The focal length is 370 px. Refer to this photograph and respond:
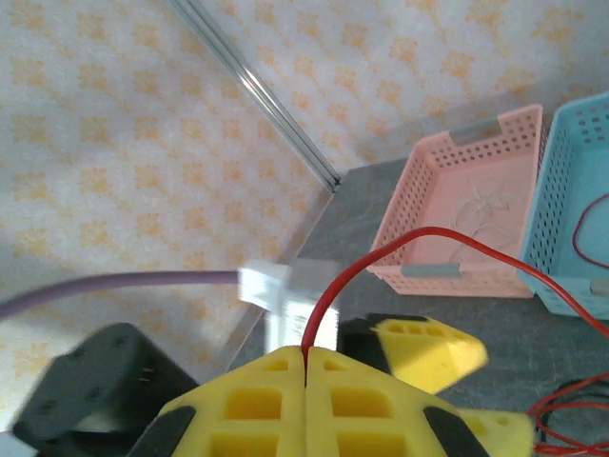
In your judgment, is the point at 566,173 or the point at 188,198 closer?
the point at 566,173

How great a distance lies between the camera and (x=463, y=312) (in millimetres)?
486

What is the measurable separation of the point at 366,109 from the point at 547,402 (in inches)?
23.81

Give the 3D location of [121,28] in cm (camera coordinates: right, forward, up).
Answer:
(-35.6, 70.0, 37.5)

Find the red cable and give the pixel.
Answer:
(382, 249)

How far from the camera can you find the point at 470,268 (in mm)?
422

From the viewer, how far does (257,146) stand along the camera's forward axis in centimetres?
88.6

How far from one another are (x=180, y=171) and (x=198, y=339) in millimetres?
349

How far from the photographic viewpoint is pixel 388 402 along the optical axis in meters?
0.067

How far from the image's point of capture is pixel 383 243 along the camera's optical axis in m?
0.571

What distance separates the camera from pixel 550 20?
0.502 m

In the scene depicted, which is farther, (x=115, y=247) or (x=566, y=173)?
(x=115, y=247)

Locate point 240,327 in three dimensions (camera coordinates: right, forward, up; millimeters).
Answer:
(-153, 835, -228)

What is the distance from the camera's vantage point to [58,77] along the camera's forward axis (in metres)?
0.633

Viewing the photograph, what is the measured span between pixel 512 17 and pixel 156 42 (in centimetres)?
63.9

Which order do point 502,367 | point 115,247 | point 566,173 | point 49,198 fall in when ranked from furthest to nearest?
point 115,247 > point 49,198 > point 566,173 > point 502,367

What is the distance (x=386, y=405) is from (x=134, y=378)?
0.134m

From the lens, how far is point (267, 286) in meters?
0.184
